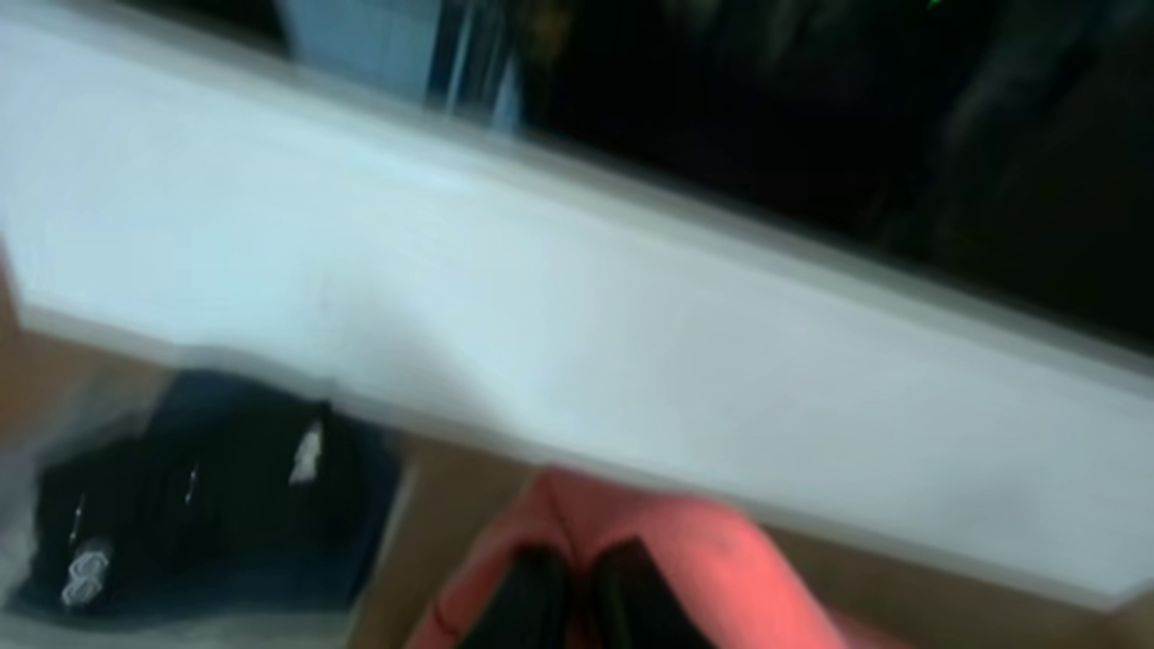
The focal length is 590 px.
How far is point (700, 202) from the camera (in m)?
0.630
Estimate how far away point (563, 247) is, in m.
0.588
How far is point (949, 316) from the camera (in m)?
0.624
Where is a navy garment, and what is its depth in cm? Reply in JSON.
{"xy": [219, 534], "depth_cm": 53.5}
